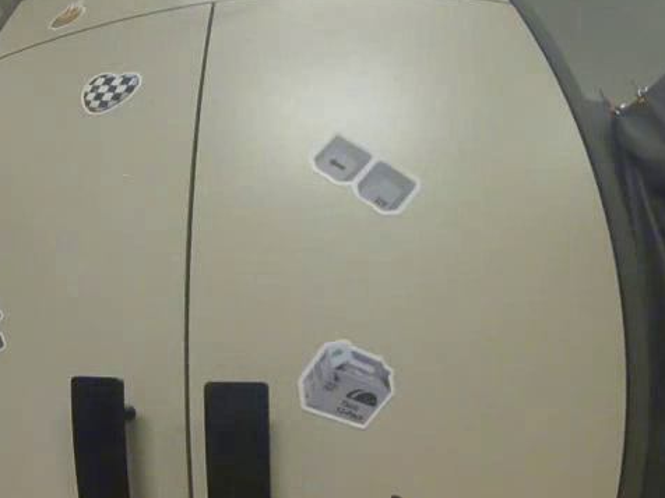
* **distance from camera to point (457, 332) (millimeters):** 226
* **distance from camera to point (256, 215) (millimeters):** 253
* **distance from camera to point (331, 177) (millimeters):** 261
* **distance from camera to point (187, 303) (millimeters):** 243
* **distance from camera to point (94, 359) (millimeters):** 233
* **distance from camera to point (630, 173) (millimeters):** 857
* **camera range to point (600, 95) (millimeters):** 964
